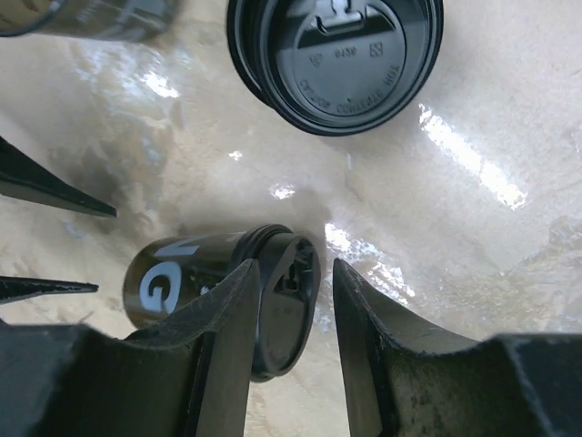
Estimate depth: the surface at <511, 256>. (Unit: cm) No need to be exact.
21 cm
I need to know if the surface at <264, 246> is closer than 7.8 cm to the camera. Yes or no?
No
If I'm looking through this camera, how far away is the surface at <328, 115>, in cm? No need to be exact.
19 cm
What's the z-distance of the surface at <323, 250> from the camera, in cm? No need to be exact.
24 cm
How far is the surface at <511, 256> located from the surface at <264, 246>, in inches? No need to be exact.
6 in
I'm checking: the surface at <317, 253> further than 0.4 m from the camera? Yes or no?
No
